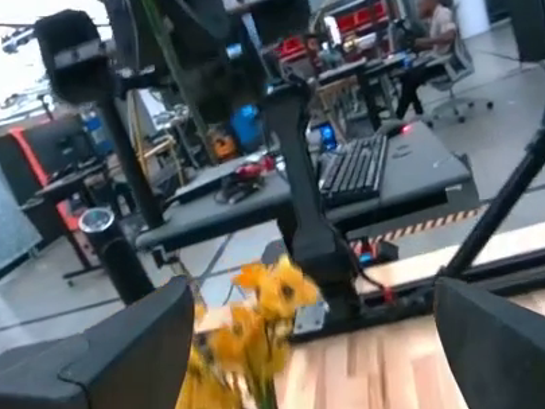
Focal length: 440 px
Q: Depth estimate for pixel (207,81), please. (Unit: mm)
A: 336 millimetres
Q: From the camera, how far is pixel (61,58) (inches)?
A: 12.0 inches
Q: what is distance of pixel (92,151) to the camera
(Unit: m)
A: 4.315 metres
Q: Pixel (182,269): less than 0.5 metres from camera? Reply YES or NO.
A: NO
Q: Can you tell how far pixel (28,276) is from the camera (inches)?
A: 207.2 inches
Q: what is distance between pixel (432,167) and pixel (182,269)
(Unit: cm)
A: 70.2 centimetres
